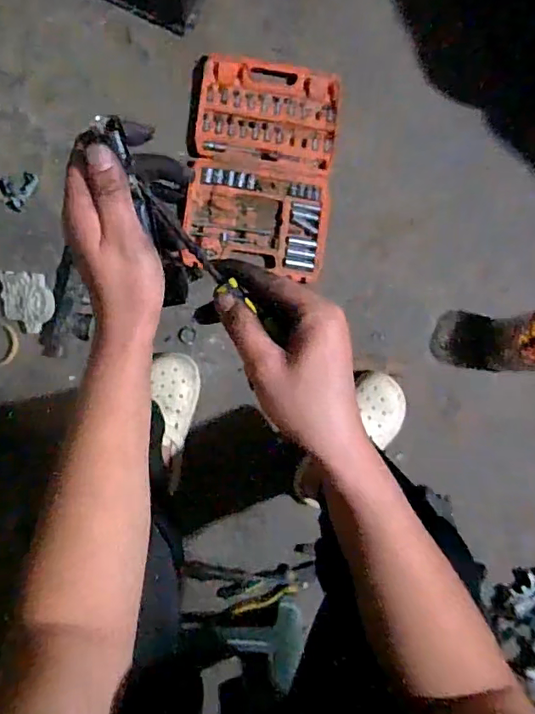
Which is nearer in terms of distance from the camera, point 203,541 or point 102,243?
point 102,243

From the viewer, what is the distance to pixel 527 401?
1009 millimetres

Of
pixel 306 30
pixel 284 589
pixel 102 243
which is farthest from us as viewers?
pixel 306 30

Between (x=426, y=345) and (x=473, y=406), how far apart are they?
0.15 meters

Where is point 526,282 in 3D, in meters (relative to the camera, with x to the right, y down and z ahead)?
(0.510, -0.147, 1.018)

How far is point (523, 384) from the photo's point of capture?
1.00 metres

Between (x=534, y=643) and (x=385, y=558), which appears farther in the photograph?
(x=534, y=643)

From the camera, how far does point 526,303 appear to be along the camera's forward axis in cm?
102.2

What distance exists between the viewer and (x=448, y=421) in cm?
97.9

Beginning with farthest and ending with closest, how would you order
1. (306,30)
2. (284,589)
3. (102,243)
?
(306,30)
(284,589)
(102,243)

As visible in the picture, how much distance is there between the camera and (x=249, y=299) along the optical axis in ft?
1.12

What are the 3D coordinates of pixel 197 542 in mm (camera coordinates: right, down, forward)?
(-121, 321, 893)

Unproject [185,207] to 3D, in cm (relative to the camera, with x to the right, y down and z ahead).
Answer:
(-14.6, -26.6, 92.1)

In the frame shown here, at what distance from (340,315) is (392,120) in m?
0.77

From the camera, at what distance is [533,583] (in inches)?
37.09

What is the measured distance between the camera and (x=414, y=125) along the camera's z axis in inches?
37.59

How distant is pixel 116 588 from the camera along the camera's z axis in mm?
343

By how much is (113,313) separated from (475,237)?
2.886ft

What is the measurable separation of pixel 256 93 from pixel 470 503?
0.85 meters

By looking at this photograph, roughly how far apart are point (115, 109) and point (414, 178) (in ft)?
1.85

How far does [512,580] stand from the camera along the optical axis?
3.115ft

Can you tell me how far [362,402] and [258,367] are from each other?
0.59 meters

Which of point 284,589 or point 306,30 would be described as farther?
point 306,30
